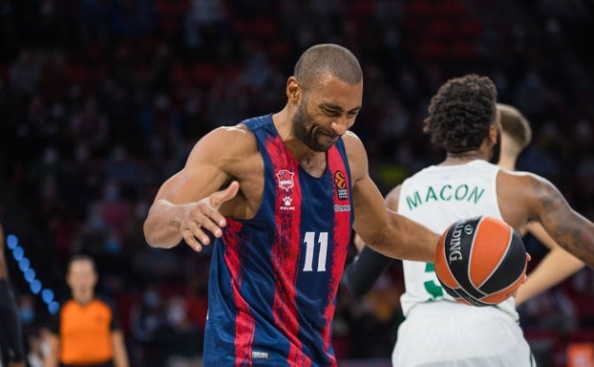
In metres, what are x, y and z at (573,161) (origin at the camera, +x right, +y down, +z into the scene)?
(4.84, -0.39, 32.84)

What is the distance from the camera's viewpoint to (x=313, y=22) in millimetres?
35376

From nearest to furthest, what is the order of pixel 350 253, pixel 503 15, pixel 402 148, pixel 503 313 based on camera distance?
pixel 503 313 → pixel 350 253 → pixel 402 148 → pixel 503 15

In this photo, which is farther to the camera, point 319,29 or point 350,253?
point 319,29

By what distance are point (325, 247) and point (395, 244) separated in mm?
938

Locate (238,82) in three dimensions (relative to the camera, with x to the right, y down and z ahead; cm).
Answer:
(-101, -173, 3225)

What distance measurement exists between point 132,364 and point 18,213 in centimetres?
587

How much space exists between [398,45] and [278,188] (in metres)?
29.1

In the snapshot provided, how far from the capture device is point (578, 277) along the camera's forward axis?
95.0 ft

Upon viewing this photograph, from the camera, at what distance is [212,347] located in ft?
23.5

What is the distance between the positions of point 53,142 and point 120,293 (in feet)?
14.6

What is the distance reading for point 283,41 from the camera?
3494cm

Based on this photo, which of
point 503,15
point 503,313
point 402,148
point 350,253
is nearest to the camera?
point 503,313

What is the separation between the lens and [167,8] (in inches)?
1379

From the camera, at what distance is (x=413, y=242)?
27.2 ft

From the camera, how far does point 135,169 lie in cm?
2852

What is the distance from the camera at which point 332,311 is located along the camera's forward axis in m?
7.64

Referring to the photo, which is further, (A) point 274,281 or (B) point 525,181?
(B) point 525,181

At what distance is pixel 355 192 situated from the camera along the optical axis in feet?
26.6

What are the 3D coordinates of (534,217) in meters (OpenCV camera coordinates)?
(1.08, 0.15, 8.56)

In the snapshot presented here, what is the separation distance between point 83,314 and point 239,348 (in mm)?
10754

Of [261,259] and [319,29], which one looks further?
[319,29]

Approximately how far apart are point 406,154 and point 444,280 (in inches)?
942
